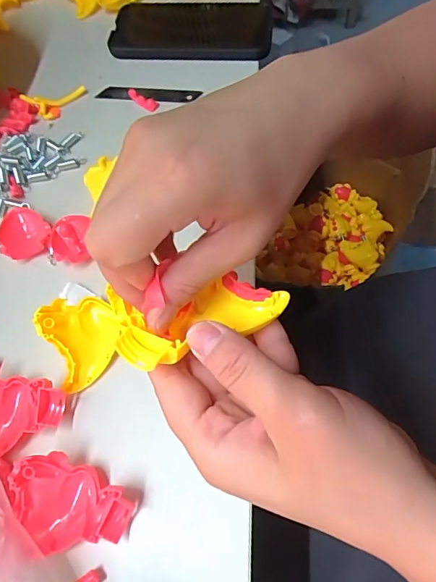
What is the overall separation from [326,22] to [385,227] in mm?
1028

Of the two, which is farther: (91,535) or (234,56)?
(234,56)

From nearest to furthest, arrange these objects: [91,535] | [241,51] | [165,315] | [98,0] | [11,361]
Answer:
[165,315], [91,535], [11,361], [241,51], [98,0]

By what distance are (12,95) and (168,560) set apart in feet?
1.358

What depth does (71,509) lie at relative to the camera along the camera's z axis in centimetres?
24.5

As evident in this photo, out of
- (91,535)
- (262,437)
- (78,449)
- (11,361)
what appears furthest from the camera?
(11,361)

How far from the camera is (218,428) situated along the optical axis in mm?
174

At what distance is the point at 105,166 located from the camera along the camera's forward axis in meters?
0.337

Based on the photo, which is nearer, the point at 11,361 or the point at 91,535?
the point at 91,535

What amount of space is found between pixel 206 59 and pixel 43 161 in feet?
0.618

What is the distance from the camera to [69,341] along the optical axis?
0.936 feet

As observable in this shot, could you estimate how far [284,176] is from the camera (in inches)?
6.88

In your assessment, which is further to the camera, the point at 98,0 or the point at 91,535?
the point at 98,0

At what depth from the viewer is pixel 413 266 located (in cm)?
115.9

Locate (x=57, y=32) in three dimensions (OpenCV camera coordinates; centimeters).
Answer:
(-18.1, -29.1, 47.8)

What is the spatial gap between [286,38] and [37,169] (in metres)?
1.491

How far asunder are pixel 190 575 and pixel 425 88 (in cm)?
30.6

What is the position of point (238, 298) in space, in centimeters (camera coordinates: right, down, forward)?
(1.0, 0.4, 21.1)

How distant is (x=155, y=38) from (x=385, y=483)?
52.4 centimetres

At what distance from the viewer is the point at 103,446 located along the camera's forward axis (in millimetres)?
261

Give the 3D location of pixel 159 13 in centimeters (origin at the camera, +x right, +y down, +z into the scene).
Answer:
(-6.5, -30.6, 46.7)

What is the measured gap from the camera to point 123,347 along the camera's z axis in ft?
0.629

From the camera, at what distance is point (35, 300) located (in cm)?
31.8
